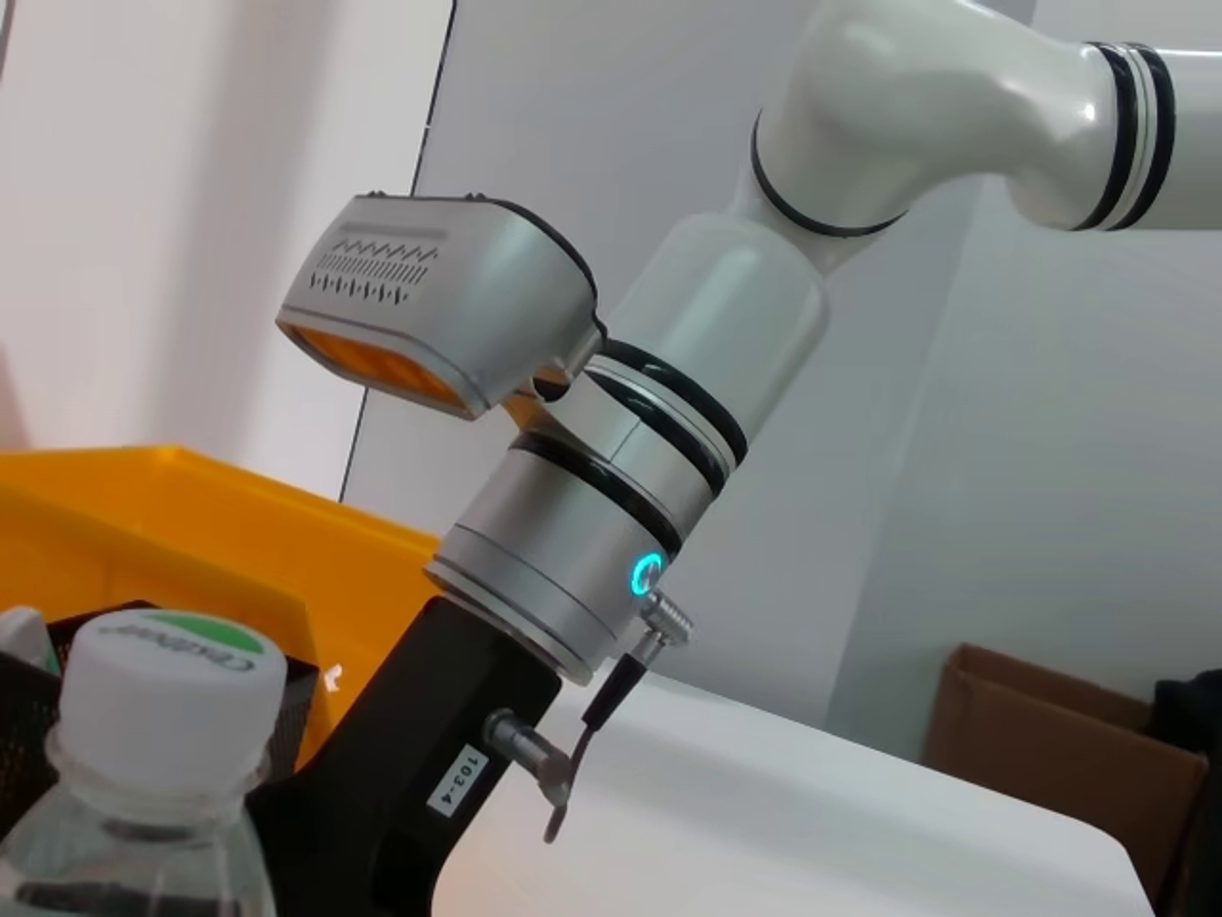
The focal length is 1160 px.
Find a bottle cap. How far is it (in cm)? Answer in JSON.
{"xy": [172, 696], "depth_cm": 17.3}
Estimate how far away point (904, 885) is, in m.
0.604
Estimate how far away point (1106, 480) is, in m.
2.621
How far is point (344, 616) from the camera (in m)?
0.550
